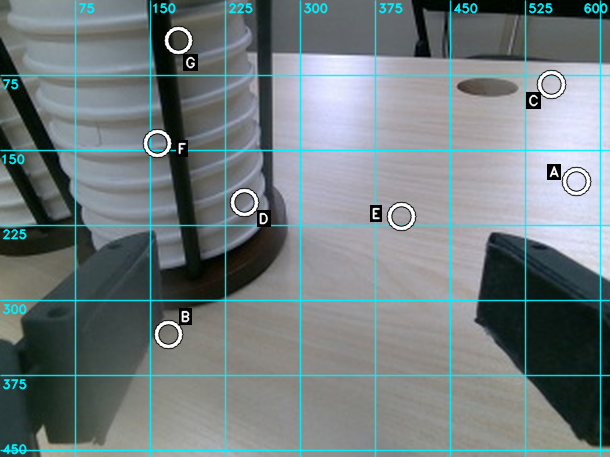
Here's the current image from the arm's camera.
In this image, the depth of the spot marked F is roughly 14.5 centimetres.
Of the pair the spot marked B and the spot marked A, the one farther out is the spot marked A.
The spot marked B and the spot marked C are 37.2 centimetres apart.
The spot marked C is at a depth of 36.5 centimetres.
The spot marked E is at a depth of 22.5 centimetres.
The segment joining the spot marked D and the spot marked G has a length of 7.2 centimetres.
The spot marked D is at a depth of 18.2 centimetres.
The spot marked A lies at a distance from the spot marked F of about 22.7 centimetres.
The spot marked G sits 13.2 centimetres from the camera.
